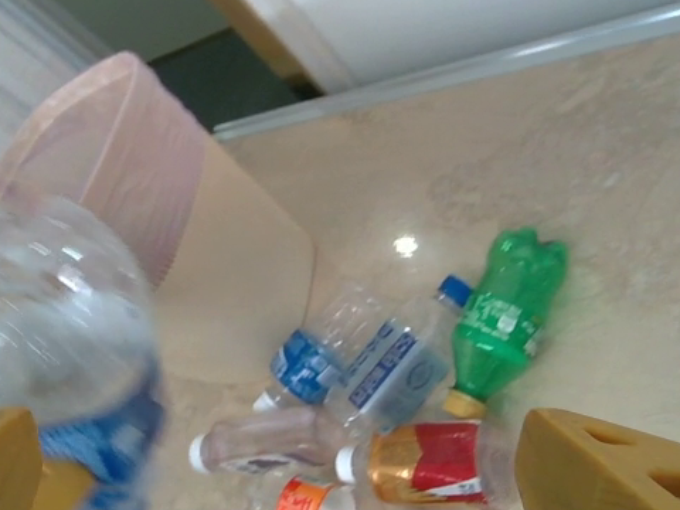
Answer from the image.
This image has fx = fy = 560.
Right now, the green bottle located at column 506, row 308 is 0.374 meters from the gripper tips.
